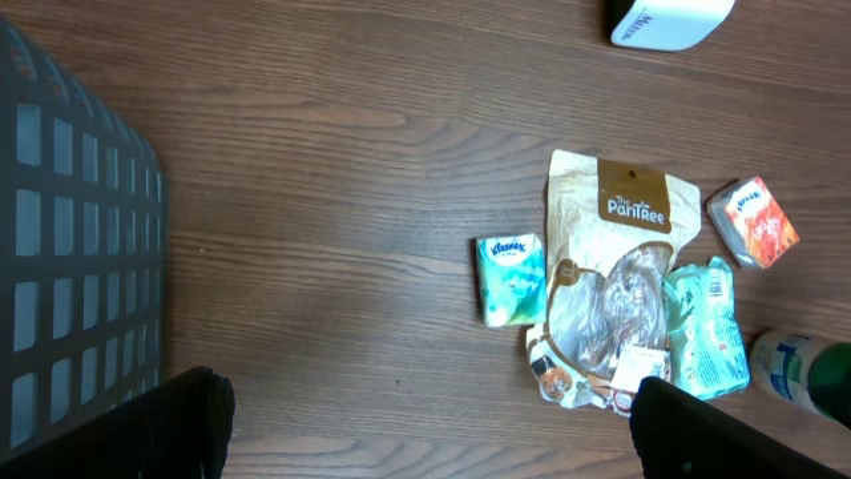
The sideways correction needed to align the end effector with the teal packet near (x=710, y=373) is 0.255 metres to the right.
In camera coordinates, the teal packet near (x=710, y=373) has a depth of 0.386 metres.
